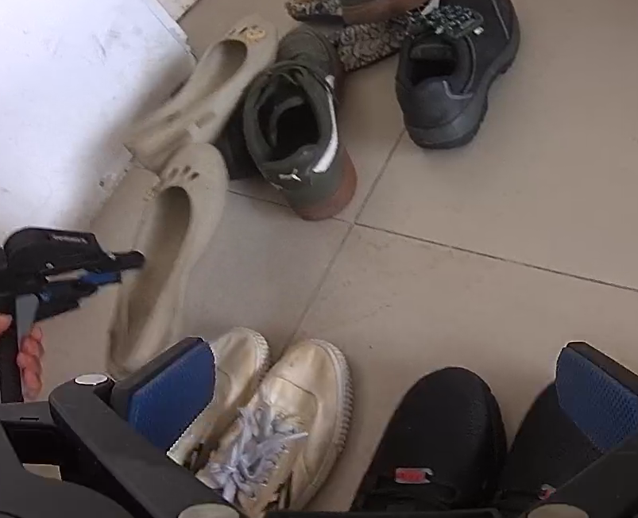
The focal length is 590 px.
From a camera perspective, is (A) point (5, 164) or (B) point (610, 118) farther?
(A) point (5, 164)

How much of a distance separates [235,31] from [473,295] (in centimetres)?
40.0

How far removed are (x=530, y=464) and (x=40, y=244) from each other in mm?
396

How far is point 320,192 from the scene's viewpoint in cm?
61.0

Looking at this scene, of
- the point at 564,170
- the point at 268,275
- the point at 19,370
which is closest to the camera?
the point at 19,370

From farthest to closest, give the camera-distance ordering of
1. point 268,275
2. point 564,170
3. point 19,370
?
point 268,275
point 564,170
point 19,370

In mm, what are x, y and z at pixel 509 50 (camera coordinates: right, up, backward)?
(210, 232, -610)

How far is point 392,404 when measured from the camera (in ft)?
1.61

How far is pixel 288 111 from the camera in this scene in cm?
61.8

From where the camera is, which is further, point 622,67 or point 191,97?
point 191,97

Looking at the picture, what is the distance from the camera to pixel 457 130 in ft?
1.90

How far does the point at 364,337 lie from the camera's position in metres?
0.54

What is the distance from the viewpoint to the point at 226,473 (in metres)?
0.51

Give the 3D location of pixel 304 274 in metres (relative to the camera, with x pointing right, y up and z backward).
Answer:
(-0.015, -0.016, -0.613)

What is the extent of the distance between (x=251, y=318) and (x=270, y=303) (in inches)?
1.03

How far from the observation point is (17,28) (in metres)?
0.70

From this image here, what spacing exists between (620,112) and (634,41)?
0.11 meters

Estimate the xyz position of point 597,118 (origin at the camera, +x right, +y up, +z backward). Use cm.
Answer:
(27.4, 13.7, -53.1)

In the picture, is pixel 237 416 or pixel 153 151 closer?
pixel 237 416

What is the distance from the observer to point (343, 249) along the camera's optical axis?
604 millimetres

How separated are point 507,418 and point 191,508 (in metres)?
0.42

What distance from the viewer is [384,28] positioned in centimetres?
72.1

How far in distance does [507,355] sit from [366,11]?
1.448 ft
